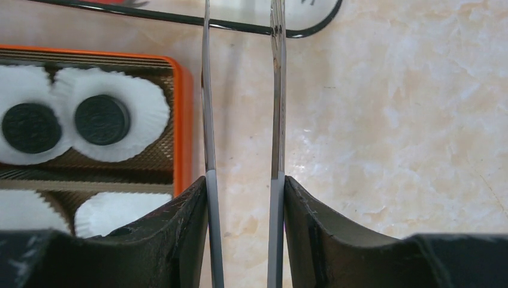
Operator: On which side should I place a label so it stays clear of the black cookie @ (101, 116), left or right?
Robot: right
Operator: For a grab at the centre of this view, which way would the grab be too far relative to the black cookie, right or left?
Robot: right
